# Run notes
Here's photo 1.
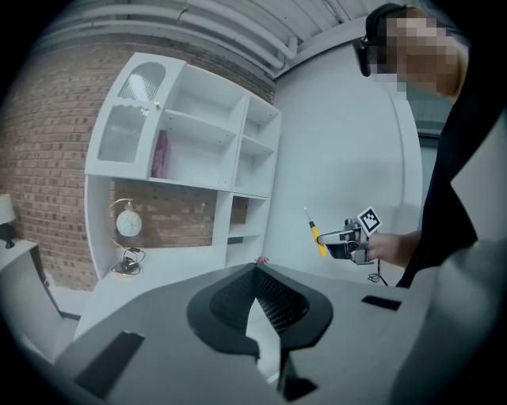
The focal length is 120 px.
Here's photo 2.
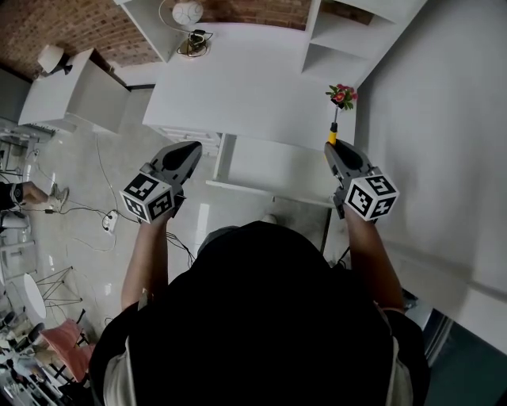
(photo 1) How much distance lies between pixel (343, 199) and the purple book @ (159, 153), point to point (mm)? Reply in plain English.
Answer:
approx 1011 mm
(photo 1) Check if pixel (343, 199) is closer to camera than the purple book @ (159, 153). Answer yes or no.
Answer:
No.
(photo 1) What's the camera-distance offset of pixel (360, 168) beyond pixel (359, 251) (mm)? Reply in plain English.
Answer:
About 257 mm.
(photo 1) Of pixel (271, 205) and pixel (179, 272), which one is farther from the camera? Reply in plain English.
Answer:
Pixel (271, 205) is deeper.
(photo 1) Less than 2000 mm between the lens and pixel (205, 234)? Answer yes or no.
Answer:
Yes.
